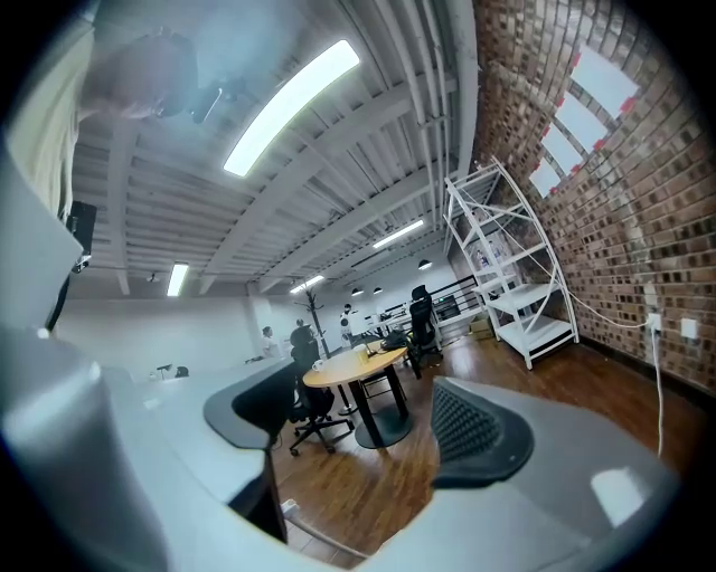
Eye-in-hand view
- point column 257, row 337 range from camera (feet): 13.3
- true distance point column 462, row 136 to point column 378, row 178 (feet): 4.5
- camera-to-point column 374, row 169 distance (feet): 7.4
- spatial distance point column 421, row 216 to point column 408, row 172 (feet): 6.3
